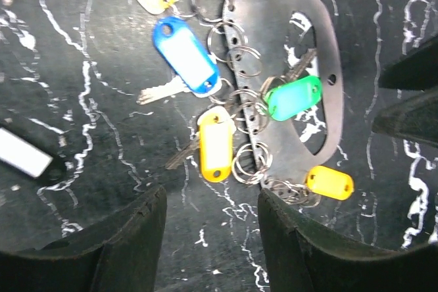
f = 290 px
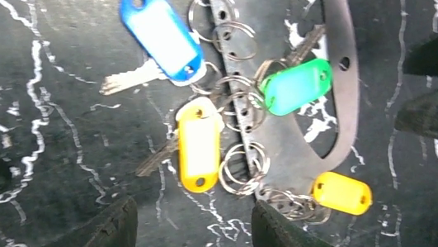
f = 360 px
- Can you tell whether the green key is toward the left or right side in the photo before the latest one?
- Right
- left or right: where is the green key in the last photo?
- Right
